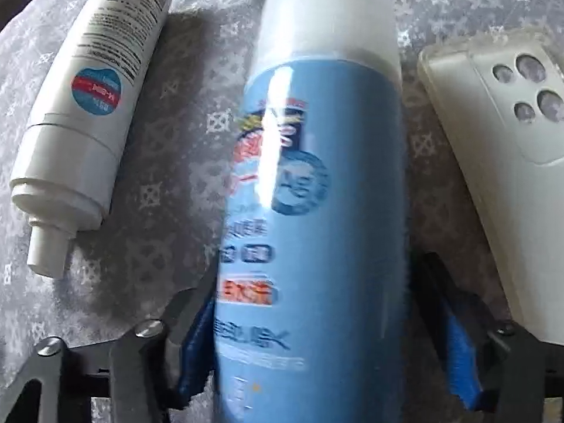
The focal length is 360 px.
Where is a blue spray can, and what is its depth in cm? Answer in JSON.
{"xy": [310, 311], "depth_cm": 7.3}
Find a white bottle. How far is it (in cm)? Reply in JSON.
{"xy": [72, 144], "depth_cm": 10.5}
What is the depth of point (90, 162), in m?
0.11
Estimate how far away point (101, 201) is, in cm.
11.2
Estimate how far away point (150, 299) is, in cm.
10.9
